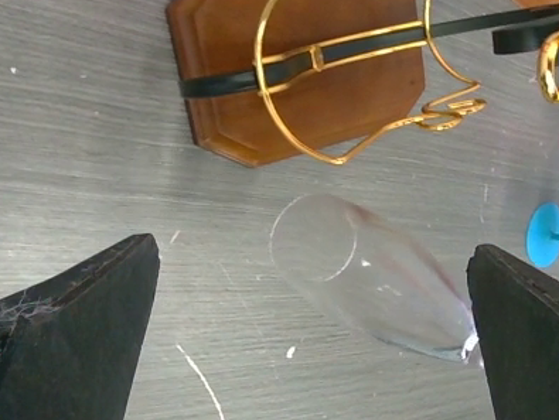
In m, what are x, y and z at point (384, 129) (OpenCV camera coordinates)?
(0.085, -0.065, 0.441)

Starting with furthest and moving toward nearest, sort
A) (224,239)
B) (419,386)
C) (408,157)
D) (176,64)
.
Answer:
(419,386), (408,157), (224,239), (176,64)

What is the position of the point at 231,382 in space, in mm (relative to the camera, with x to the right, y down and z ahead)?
(-34, 126, 414)

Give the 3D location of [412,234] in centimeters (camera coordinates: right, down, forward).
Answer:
(12.0, 2.2, 49.4)

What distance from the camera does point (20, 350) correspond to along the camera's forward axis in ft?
0.273

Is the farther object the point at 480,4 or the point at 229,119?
the point at 480,4

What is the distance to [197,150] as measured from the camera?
0.374 m

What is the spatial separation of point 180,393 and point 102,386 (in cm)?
29.5

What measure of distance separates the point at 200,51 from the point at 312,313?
0.219 meters

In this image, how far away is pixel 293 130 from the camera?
400mm

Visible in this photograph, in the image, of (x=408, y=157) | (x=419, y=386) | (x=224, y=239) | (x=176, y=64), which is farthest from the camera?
(x=419, y=386)

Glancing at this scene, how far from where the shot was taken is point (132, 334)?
13.3cm

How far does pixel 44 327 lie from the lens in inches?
3.56

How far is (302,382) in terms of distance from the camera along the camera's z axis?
0.449m

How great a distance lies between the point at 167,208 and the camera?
14.54 inches

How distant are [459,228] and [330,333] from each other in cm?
17.1

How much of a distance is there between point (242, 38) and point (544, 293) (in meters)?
0.304

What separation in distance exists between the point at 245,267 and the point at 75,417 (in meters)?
0.304

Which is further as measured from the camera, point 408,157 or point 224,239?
point 408,157

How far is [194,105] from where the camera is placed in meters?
0.363

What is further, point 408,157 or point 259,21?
point 408,157

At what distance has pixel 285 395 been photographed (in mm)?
442

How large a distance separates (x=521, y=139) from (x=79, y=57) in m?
0.440
